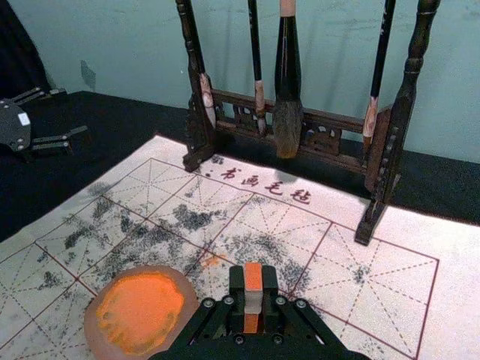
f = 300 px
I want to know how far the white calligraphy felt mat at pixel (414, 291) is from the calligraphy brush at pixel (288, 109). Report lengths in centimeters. approximately 19.6 centimeters
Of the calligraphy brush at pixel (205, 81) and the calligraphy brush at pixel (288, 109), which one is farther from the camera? the calligraphy brush at pixel (205, 81)
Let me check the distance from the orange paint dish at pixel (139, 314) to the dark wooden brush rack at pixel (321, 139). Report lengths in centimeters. approximately 24.5 centimeters
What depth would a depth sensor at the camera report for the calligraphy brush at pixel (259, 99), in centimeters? approximately 32.1 centimeters
